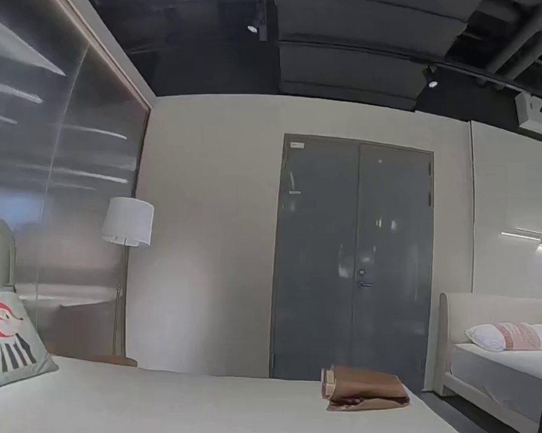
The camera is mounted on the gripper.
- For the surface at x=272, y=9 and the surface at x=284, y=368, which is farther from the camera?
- the surface at x=284, y=368
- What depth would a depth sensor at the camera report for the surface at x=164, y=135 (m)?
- 3.33 meters
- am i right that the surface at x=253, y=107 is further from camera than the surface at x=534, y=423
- yes
